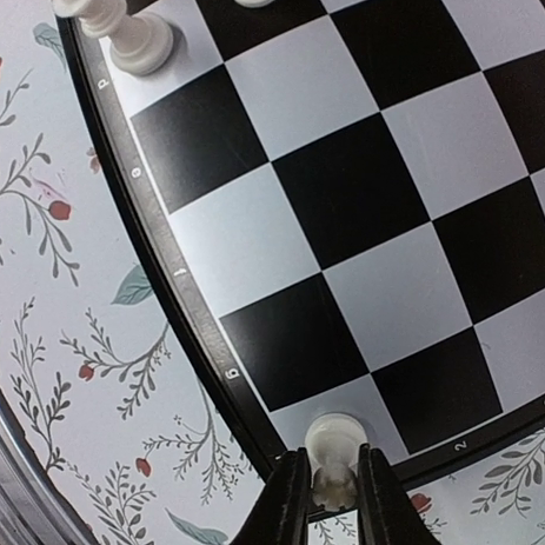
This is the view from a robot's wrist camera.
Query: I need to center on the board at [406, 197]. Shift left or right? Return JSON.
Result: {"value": "right"}
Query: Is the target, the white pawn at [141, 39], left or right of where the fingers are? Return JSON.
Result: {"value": "left"}
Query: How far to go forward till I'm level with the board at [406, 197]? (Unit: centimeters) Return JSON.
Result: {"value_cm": 3.6}
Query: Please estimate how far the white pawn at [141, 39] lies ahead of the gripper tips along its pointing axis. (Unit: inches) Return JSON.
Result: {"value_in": 1.6}
